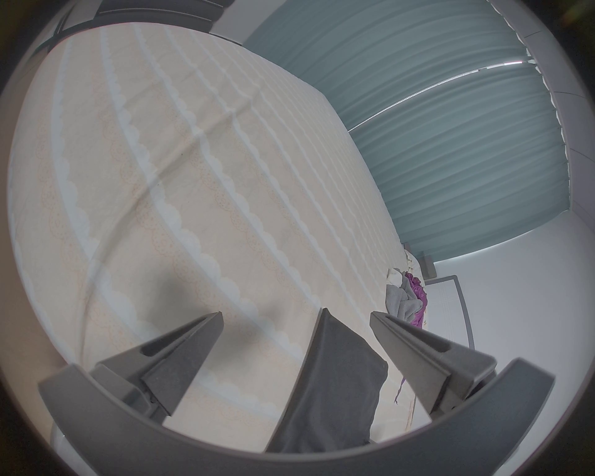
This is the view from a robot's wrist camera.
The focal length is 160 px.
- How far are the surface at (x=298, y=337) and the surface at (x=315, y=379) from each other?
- Roughly 0.065 m.
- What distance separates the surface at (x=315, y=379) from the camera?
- Looks like 0.166 m.
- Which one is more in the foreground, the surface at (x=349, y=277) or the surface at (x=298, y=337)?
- The surface at (x=298, y=337).
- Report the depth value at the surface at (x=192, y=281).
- I'd say 0.120 m.
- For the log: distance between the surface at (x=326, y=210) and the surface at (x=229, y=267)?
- Straight line: 0.242 m.
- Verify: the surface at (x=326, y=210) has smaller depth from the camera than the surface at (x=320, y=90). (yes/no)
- Yes.
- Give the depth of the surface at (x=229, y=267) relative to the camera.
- 0.150 m, roughly.
